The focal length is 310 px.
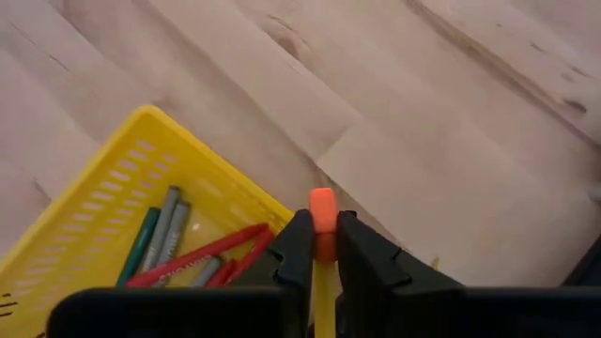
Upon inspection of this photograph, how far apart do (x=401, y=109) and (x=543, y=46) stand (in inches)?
4.46

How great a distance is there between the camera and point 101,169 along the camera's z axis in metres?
0.151

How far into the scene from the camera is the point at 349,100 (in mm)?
210

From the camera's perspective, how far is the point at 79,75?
0.217 m

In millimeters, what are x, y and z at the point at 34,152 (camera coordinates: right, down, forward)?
(-182, -13, 208)

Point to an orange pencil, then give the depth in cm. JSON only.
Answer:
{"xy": [321, 211], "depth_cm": 10.0}

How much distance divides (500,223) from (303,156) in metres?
0.134

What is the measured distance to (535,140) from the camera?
7.99 inches

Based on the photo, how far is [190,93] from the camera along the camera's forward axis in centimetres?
21.3

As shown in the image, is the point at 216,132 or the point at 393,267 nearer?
the point at 393,267

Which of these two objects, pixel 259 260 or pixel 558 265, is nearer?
pixel 259 260

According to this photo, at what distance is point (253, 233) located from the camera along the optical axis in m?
0.184

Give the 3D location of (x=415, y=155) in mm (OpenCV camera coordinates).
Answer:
(79, -11, 203)

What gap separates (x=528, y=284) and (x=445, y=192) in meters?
0.074

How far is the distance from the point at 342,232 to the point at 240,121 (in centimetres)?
13.8

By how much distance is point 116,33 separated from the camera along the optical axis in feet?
0.728

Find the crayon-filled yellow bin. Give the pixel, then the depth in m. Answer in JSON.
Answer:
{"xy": [104, 207], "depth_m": 0.166}

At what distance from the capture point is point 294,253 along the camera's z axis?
7.2cm

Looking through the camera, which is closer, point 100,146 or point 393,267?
point 393,267
